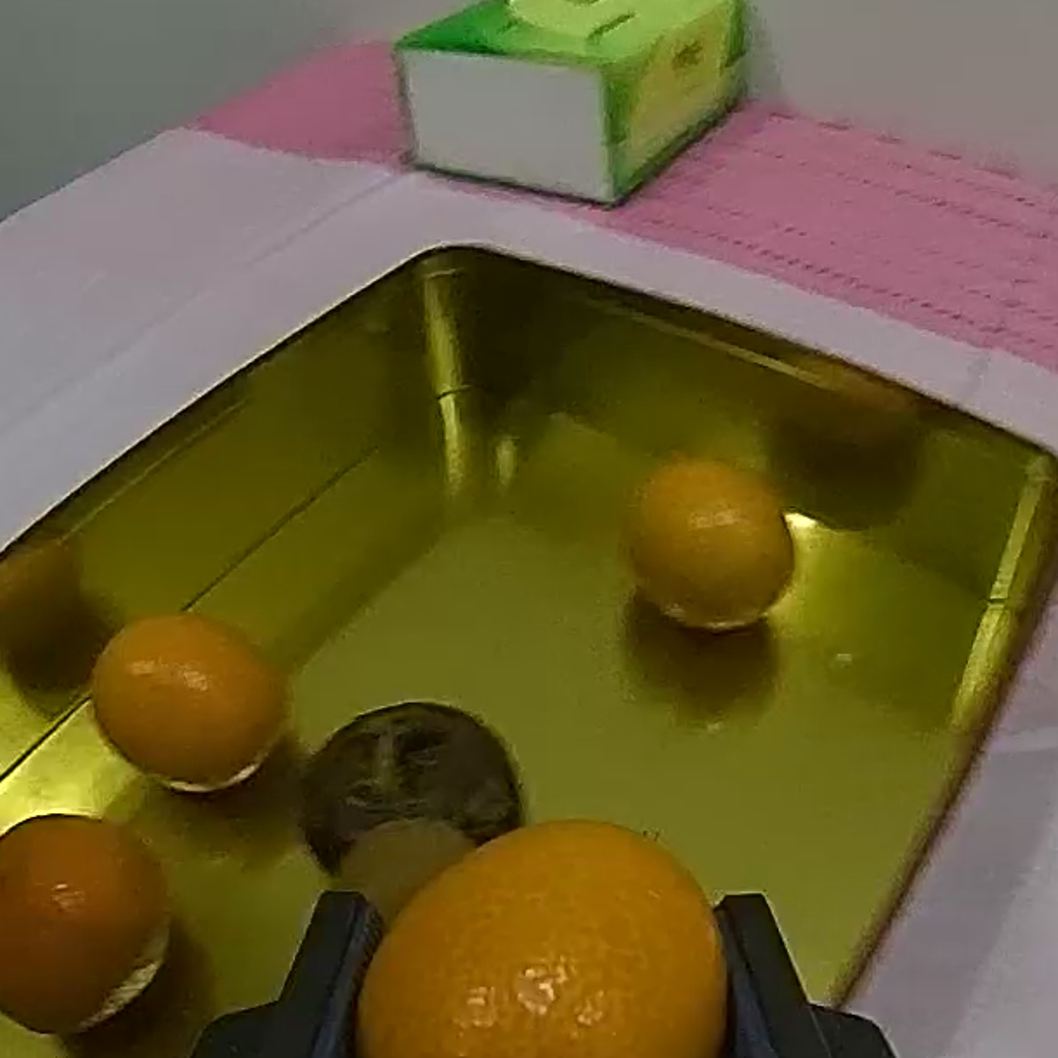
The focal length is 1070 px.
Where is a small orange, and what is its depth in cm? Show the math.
Pixel: (184, 691)
Edges: (144, 768), (232, 628)
Apparent size = sqrt((232 - 144)^2 + (768 - 628)^2) = 165 px
True size: about 3.3 cm
Distance = focal length * true size / apparent size = 1070 * 3.3 / 165 = 21.4 cm
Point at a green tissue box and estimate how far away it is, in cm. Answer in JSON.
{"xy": [569, 80], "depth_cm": 34.6}
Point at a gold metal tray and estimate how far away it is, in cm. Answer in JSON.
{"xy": [396, 496], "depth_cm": 27.3}
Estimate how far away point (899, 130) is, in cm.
40.8
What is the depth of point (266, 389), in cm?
24.2
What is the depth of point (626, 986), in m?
0.098
